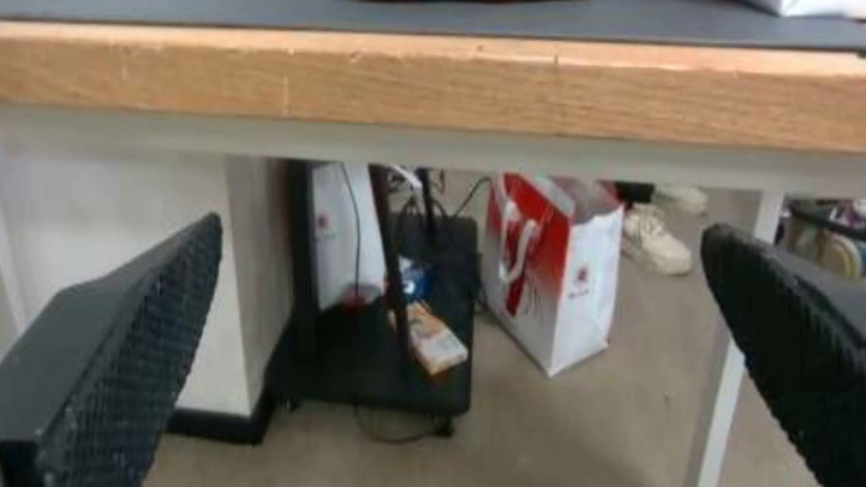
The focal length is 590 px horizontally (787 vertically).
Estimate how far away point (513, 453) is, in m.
1.19
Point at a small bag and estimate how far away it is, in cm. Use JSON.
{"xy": [550, 261], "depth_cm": 133.1}
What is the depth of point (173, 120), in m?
0.25
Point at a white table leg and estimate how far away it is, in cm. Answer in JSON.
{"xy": [718, 403], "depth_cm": 93.3}
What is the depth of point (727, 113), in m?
0.21
